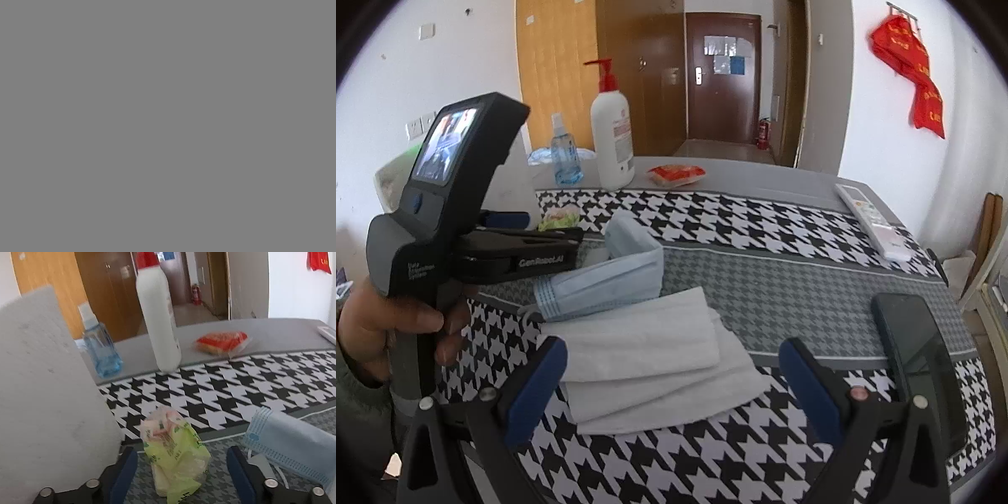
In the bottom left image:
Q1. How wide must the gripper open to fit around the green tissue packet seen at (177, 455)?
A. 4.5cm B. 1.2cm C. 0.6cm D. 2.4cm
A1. A. 4.5cm

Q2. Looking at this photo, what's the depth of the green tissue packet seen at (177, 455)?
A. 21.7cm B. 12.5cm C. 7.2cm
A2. B. 12.5cm

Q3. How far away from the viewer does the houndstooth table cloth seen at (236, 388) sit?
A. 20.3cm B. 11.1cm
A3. A. 20.3cm

